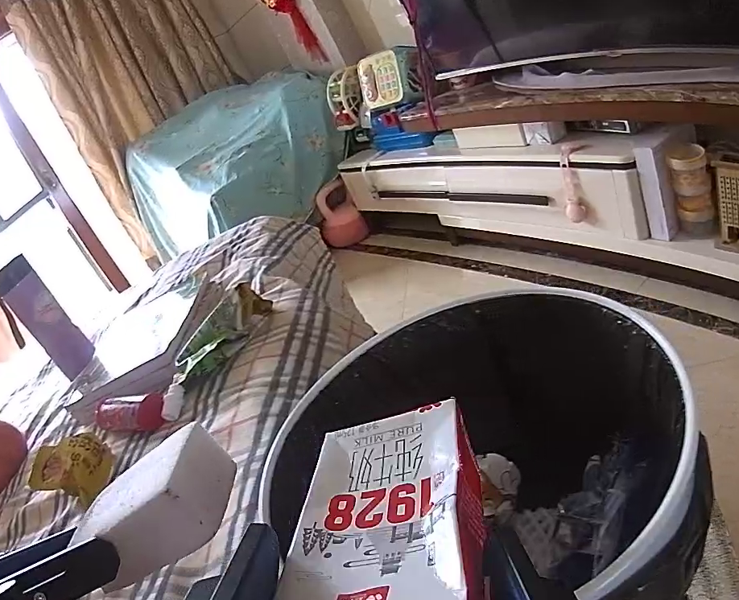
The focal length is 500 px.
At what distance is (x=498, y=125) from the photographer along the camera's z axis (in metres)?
1.209

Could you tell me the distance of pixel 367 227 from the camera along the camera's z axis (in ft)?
6.285

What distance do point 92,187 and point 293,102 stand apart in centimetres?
127.0

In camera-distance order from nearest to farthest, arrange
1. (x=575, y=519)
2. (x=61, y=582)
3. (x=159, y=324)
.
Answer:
(x=61, y=582) → (x=575, y=519) → (x=159, y=324)

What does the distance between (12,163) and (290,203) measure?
296.8 cm

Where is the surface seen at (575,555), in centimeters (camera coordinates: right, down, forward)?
(9.6, 11.2, 19.0)

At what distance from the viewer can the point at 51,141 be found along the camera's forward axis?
216.8 centimetres

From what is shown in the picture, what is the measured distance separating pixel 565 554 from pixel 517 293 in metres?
0.143

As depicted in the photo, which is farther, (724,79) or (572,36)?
(572,36)

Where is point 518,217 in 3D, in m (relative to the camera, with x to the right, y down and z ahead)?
(0.386, -0.229, 1.265)

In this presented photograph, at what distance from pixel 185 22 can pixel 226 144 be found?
1.131 meters

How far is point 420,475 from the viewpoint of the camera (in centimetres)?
12.7

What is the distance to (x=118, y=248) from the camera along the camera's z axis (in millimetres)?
2502

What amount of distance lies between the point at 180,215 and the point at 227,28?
130.1 cm

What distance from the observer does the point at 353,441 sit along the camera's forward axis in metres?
0.154

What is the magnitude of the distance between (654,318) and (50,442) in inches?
42.41

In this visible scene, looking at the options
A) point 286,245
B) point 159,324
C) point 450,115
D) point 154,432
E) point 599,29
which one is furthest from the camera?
point 450,115

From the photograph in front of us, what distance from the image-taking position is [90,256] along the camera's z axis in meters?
2.461

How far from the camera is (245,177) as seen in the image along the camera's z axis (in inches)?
68.88

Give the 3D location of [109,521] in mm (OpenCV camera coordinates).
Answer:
(-101, 80, 158)

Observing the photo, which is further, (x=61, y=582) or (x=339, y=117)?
(x=339, y=117)

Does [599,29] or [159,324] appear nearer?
[159,324]

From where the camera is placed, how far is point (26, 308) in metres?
0.560
